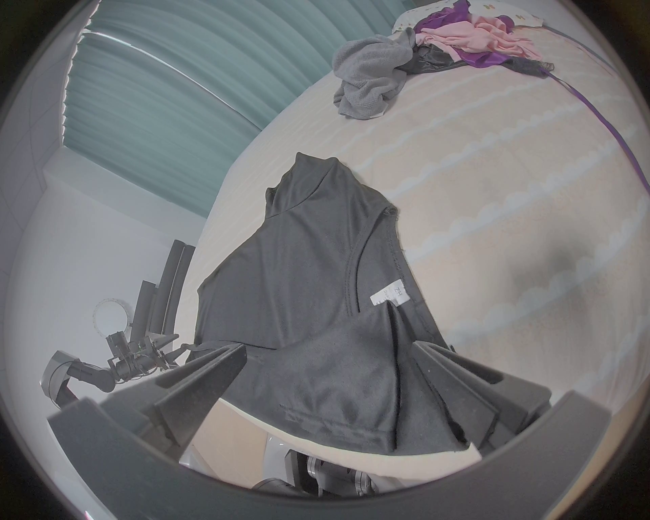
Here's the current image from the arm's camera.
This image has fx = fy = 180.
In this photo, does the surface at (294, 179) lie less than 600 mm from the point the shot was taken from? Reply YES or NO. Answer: YES
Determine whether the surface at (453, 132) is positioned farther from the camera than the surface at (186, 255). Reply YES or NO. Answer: NO
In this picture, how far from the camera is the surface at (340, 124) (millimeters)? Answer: 321 mm
